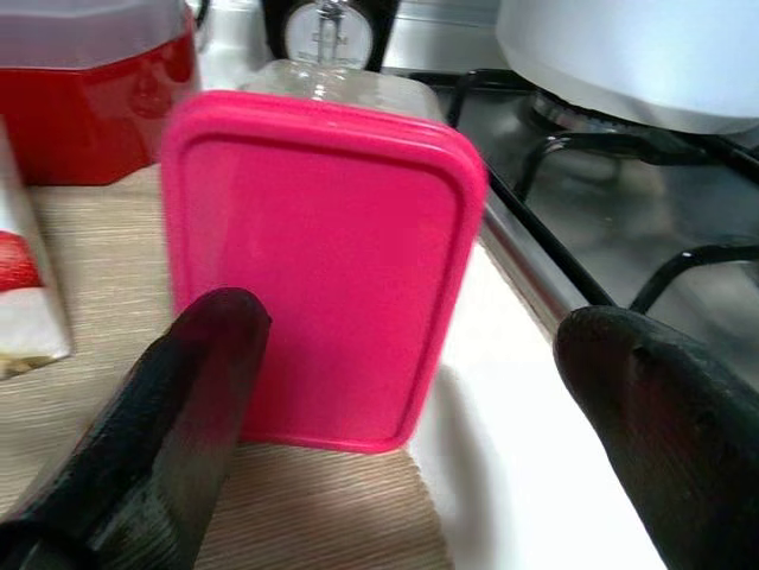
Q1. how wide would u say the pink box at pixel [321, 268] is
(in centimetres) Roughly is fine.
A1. About 6 centimeters.

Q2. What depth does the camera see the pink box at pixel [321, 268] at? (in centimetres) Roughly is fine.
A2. About 10 centimeters.

